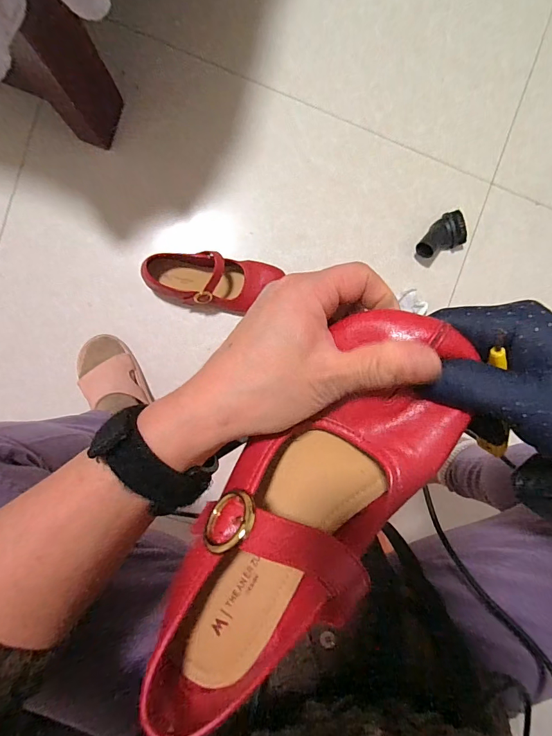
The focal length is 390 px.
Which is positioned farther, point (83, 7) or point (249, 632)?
point (83, 7)

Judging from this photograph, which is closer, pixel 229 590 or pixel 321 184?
pixel 229 590

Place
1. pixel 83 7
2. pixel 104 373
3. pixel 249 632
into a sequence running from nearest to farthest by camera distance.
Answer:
1. pixel 249 632
2. pixel 83 7
3. pixel 104 373

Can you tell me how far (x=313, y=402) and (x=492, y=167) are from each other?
0.835 metres

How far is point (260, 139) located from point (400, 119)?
0.907 feet

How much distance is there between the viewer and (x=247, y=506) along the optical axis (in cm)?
18.4

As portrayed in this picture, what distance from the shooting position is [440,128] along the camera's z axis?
2.535 ft

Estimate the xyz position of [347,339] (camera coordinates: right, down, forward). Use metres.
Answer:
(0.039, -0.015, 0.208)

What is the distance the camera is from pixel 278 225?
76.4 cm

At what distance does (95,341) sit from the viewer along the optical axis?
2.391 feet

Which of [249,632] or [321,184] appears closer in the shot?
[249,632]

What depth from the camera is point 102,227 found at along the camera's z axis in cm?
74.0

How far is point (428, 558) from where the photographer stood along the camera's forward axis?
41.1 cm

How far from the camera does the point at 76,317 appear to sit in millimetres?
765

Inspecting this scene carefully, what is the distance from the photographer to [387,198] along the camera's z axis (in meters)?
0.773

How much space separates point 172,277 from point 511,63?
78.8 cm

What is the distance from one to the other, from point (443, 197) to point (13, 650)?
889 millimetres

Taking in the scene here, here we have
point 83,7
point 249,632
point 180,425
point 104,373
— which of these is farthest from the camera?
point 104,373

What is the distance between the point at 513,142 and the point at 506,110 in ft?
0.203

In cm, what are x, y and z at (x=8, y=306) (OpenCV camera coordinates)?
(-49.9, -11.4, 76.5)

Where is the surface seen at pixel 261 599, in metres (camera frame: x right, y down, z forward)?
(-0.008, 0.136, 0.226)

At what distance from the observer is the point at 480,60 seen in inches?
30.02

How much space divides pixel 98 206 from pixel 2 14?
1.069ft
